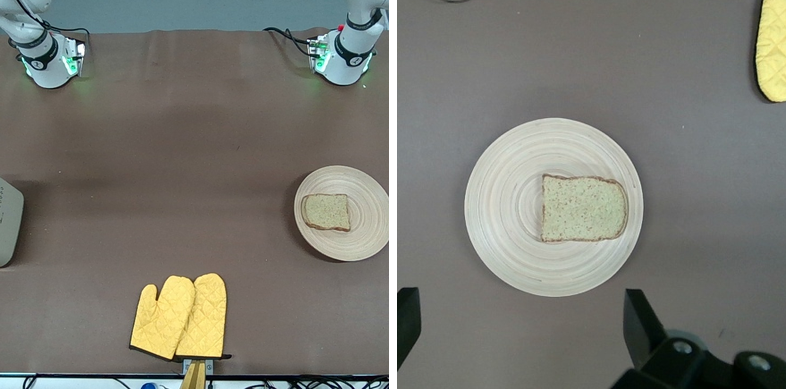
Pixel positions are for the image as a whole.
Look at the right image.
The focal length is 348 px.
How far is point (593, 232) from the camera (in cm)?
58.3
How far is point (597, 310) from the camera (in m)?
0.63
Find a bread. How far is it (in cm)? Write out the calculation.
Location: (583, 207)
Edge pixels: (542, 208), (626, 209)
Span in the image = sqrt((626 - 542)^2 + (209 - 208)^2) = 84 px
True span: about 14.1 cm
Distance = focal length * true span / span in the image = 348 * 14.1 / 84 = 58.4 cm
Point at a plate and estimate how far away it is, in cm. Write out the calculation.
Location: (515, 219)
Edge pixels: (464, 207), (643, 207)
Span in the image = 643 - 464 = 179 px
True span: about 30.3 cm
Distance = focal length * true span / span in the image = 348 * 30.3 / 179 = 58.9 cm
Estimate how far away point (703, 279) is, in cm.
62.1
